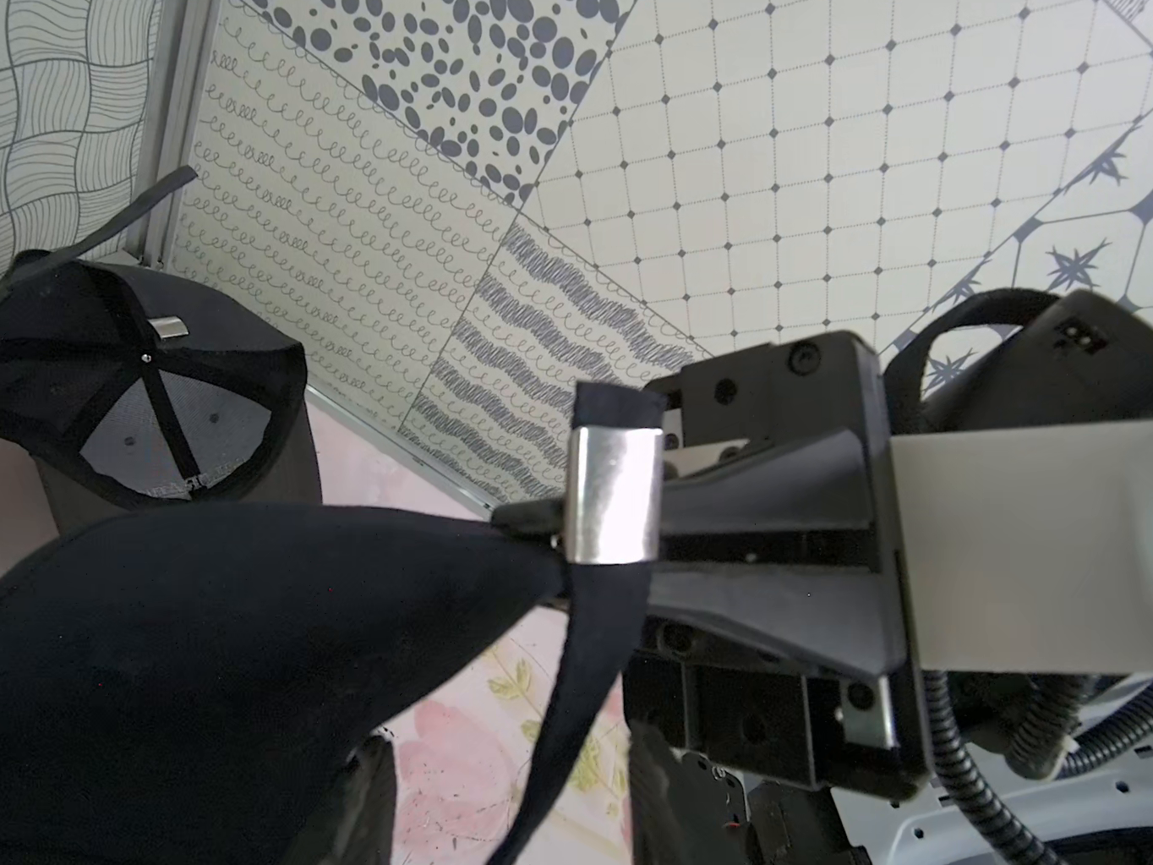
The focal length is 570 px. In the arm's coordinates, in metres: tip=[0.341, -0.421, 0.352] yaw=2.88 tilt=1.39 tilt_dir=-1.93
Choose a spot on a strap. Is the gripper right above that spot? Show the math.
Strap: pixel (598, 638)
Spot straight below the gripper: (512, 764)
Offset right in the image ≈ 0.002 m
Offset up in the image ≈ 0.009 m
Image right, in the arm's axes = (cos(yaw), sin(yaw)) = (cos(2.88), sin(2.88)) = (-0.966, 0.259)
Image up, in the arm's axes = (-sin(yaw), cos(yaw)) = (-0.259, -0.966)
Move = offset right × image right + offset up × image up = 0.002 × (-0.966, 0.259) + 0.009 × (-0.259, -0.966) = (-0.004, -0.008) m
New position = tip + move = (0.341, -0.421) + (-0.004, -0.008) = (0.337, -0.429) m
Length of the move = √((-0.004)² + (-0.008)²) = 0.009 m
Lined up (within 0.02 m)? 0.009 < 0.02, so yes
